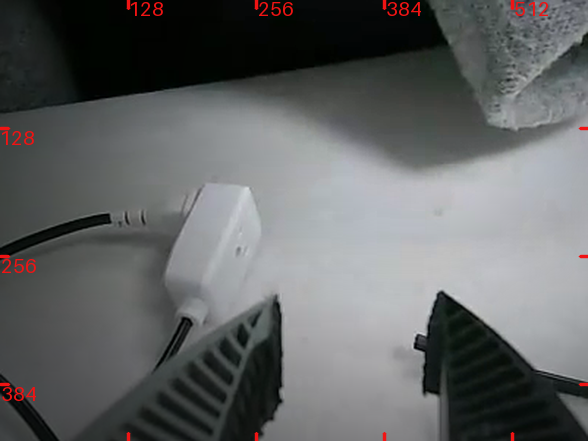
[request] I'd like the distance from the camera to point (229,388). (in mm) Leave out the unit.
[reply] 106
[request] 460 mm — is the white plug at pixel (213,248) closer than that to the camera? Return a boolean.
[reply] True
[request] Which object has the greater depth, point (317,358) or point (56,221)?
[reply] point (56,221)
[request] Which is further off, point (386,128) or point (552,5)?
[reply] point (386,128)
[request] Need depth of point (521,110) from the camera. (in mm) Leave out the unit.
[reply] 259
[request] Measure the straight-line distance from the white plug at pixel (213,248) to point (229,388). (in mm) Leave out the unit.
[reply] 126
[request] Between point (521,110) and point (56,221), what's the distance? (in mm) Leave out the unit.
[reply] 194
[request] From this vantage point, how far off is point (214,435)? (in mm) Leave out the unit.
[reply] 96
